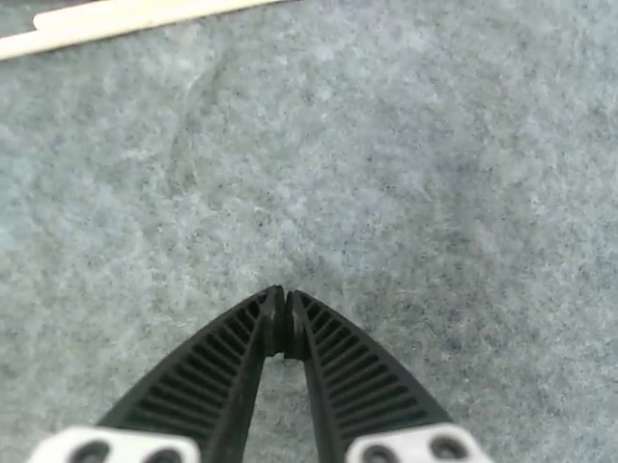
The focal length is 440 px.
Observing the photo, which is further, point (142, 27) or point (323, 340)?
point (142, 27)

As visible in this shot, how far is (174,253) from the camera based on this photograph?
0.14 meters

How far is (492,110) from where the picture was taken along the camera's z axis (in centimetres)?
17.2

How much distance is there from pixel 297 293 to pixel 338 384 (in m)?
0.04

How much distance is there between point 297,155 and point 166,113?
0.153 feet

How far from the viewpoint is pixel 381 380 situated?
0.305ft

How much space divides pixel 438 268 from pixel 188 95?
0.11 meters

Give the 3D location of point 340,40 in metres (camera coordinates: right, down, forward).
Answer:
(0.014, -0.071, 0.164)

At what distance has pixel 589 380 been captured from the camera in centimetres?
16.6

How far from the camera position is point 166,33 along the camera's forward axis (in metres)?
0.15

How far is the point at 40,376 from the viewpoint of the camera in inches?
5.22

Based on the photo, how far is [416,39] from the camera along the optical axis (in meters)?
0.17

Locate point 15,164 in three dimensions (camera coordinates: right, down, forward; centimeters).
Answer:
(-9.0, -2.1, 13.8)

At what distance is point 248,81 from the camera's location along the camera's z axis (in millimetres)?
155

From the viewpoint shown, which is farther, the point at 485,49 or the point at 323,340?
the point at 485,49

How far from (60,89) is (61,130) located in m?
0.01

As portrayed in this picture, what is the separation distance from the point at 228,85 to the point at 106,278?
0.08m

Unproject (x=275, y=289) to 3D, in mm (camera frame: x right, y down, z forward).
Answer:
(-8, 18, 131)

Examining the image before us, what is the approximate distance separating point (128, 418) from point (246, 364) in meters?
0.03

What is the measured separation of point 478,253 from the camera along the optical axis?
0.16 m
